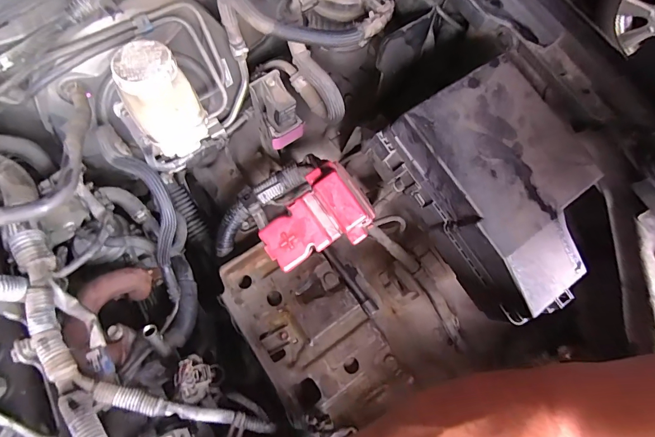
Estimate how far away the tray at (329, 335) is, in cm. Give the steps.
Edge pixels: (257, 244), (365, 423)
True size ≈ 28.4 cm
Size in pixels = sqrt((365 - 257)^2 + (423 - 244)^2) = 209 px
Focal length ≈ 380 px
Depth = focal length * true size / size in pixels = 380 * 28.4 / 209 = 51.6 cm
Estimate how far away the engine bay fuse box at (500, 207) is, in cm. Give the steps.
Edge pixels: (424, 100), (569, 293)
True size ≈ 25.2 cm
Size in pixels = sqrt((569 - 424)^2 + (293 - 100)^2) = 241 px
Depth = focal length * true size / size in pixels = 380 * 25.2 / 241 = 39.7 cm
